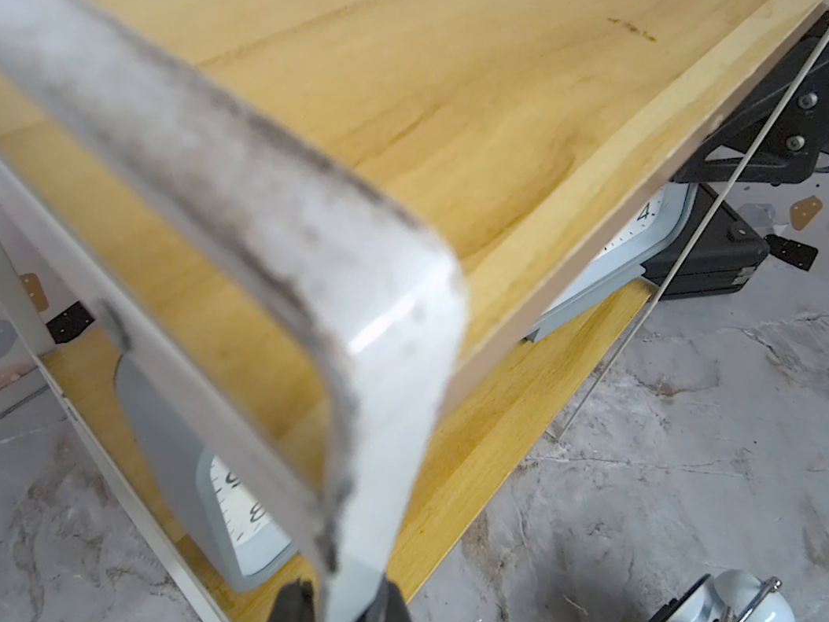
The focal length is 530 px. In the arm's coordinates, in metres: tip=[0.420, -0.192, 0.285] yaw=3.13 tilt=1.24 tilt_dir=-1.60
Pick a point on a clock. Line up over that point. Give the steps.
Clock: at (232, 528)
Where the gripper would land: (342, 609)
Error right in the image: about -0.031 m
Error up in the image: about 0.040 m
Image right, in the arm's axes = (cos(yaw), sin(yaw)) = (cos(3.13), sin(3.13)) = (-1.000, 0.012)
Image up, in the arm's axes = (-sin(yaw), cos(yaw)) = (-0.012, -1.000)
Move = error right * image right + error up * image up = -0.031 * (-1.000, 0.012) + 0.040 * (-0.012, -1.000) = (0.031, -0.040) m
Target = tip + move = (0.420, -0.192) + (0.031, -0.040) = (0.451, -0.232) m
Distance to move = sqrt(0.031^2 + (-0.040)^2) = 0.051 m
Lined up before moving (within 0.02 m)? 0.051 >= 0.02, so no
